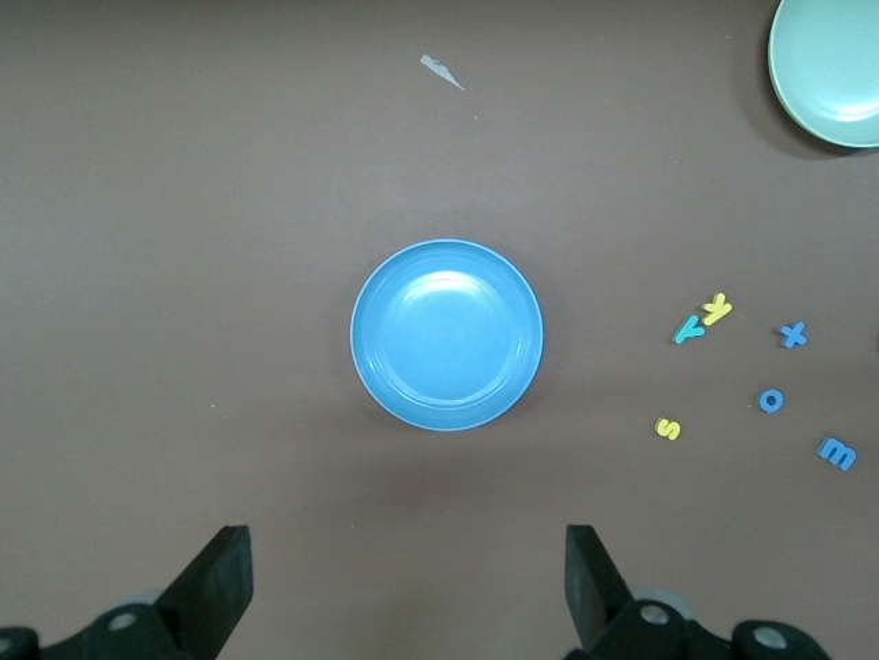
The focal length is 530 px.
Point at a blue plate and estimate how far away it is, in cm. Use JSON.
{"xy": [447, 326], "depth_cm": 56.5}
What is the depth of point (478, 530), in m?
0.592
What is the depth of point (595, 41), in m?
0.543
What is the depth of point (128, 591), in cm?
60.1
